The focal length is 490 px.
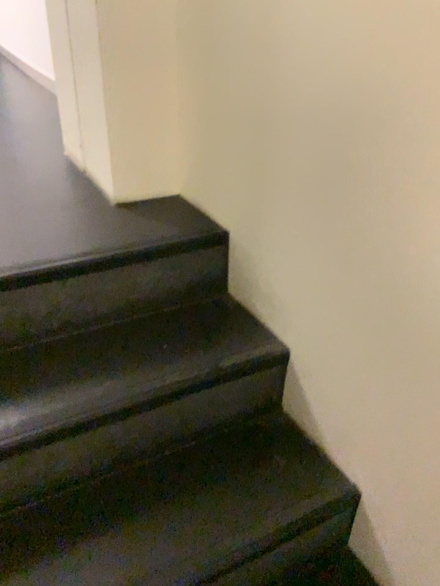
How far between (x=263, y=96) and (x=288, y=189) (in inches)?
7.2

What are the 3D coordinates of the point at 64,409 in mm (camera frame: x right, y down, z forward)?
(-282, 225, 896)

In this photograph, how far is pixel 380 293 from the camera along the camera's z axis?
76 centimetres

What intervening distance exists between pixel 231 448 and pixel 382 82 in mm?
760

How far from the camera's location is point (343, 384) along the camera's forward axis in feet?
2.96

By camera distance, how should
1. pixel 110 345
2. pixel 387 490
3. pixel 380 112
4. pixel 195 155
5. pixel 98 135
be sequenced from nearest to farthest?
pixel 380 112 → pixel 387 490 → pixel 110 345 → pixel 195 155 → pixel 98 135

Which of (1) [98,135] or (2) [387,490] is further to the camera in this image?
(1) [98,135]

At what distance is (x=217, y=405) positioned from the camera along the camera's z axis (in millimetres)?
1043

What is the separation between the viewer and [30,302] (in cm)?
102

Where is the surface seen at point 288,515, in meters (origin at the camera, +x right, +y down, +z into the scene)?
(0.13, 0.42, 0.90)

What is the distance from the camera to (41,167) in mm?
1646

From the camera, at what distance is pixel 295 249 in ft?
3.08

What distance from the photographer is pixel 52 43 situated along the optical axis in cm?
139

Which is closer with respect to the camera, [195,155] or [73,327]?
[73,327]

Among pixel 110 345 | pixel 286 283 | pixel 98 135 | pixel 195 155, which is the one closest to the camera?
pixel 286 283

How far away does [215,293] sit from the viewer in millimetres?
1233

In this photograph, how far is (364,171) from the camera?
0.73 meters

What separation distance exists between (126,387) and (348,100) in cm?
63

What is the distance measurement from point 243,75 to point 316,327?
0.51m

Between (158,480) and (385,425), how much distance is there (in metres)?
0.45

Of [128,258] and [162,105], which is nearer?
[128,258]

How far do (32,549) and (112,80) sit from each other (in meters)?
0.99

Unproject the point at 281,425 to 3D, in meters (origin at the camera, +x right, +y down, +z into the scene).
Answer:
(0.14, 0.31, 1.09)
